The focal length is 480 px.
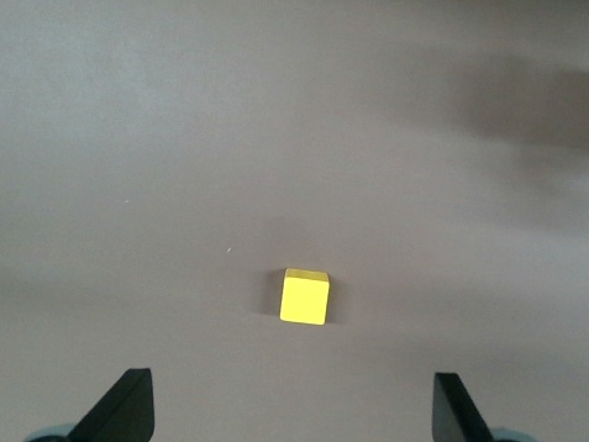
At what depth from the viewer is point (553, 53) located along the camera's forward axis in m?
0.534

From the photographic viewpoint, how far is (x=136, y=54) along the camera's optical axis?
1.807 feet

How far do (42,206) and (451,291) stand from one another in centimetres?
49.6

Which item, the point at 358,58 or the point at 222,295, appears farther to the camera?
the point at 222,295

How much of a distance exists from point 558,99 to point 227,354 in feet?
1.648

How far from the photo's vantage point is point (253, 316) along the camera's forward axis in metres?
0.585

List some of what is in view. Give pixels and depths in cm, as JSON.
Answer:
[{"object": "block", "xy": [304, 296], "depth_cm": 52.9}]

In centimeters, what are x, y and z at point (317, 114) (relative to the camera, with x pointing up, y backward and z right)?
(12.4, -55.2, 2.8)

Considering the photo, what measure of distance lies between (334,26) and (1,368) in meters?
0.568

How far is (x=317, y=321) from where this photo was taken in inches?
20.90

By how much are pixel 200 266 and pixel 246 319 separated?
3.32 inches

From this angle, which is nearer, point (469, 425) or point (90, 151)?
point (469, 425)

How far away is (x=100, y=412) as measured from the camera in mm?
128

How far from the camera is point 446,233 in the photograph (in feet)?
1.853

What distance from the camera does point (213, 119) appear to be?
557 mm

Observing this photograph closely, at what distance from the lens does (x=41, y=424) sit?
610mm

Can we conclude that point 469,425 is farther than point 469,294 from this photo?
No

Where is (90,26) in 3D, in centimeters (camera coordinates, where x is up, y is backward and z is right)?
(22.0, -54.9, -22.9)
